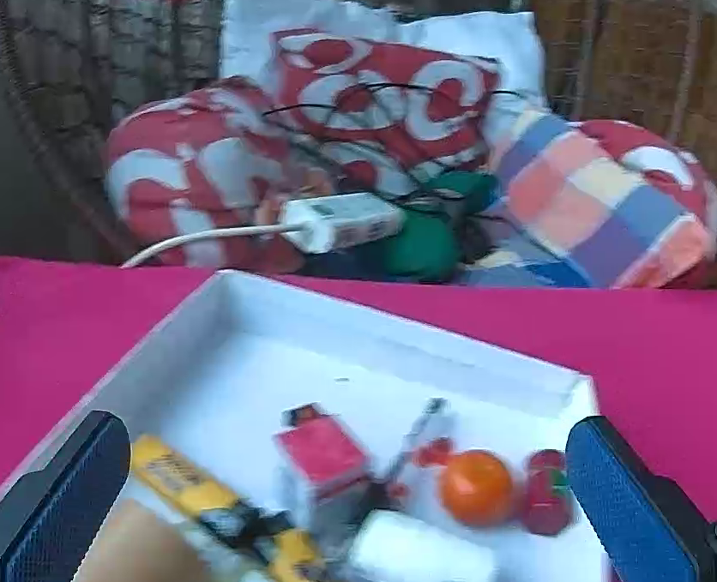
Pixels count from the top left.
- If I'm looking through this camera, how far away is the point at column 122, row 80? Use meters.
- 0.581 m.
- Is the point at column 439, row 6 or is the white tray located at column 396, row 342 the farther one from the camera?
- The point at column 439, row 6.
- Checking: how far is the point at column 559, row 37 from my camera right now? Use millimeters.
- 856 mm.
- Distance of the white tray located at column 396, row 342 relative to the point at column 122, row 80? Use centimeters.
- 50.1 cm.
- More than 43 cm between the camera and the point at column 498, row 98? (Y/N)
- Y.
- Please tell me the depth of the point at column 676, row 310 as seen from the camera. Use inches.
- 18.6 in.
